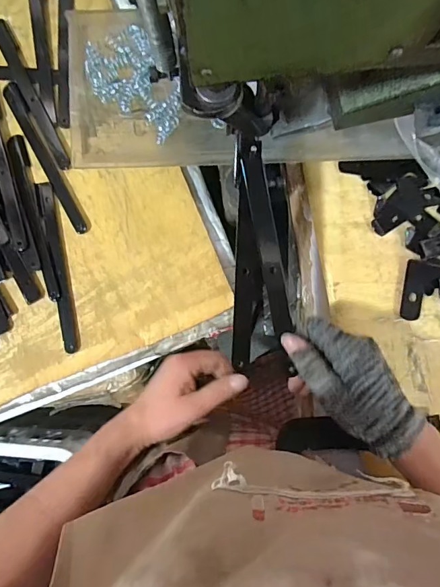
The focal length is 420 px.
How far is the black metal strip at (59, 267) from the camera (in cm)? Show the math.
Edge pixels: (44, 182), (73, 354)
Physical span ≈ 22.0 cm
Apparent span = √((73 − 44)² + (354 − 182)²) = 174 px
Depth = focal length × physical span ÷ apparent span = 420 × 22.0 ÷ 174 = 53.1 cm
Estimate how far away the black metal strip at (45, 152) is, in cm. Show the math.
Edge pixels: (6, 85), (86, 233)
Physical span ≈ 21.4 cm
Apparent span = √((86 − 6)² + (233 − 85)²) = 168 px
Depth = focal length × physical span ÷ apparent span = 420 × 21.4 ÷ 168 = 53.5 cm
